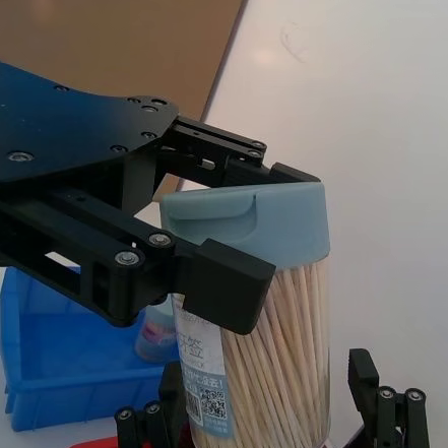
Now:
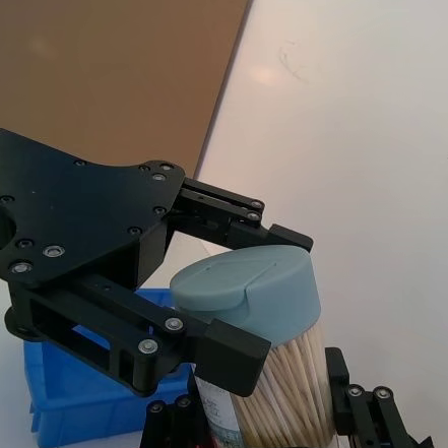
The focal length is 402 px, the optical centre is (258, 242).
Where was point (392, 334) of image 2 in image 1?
[383, 327]
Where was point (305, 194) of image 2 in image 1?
hidden
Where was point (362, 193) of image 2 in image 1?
[359, 182]
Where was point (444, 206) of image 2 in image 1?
[444, 198]
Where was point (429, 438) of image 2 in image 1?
hidden
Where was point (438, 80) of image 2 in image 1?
[444, 67]
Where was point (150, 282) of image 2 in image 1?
hidden
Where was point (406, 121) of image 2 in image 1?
[409, 109]
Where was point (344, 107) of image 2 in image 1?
[345, 92]
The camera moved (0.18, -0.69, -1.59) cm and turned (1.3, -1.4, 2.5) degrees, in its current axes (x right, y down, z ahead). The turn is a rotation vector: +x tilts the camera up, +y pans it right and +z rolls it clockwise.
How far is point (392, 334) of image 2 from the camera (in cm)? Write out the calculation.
In image 1: (383, 327)
Lens distortion: small
With the camera's turn undone = (383, 327) rotated by (-1.3, 1.4, -2.5) degrees = (398, 331)
Disparity in x = 398 - 392 = 6 px, too small to triangulate
Estimated depth: about 47.6 cm
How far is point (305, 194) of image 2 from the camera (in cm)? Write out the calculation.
In image 1: hidden, so can't triangulate
Estimated depth: about 61.5 cm
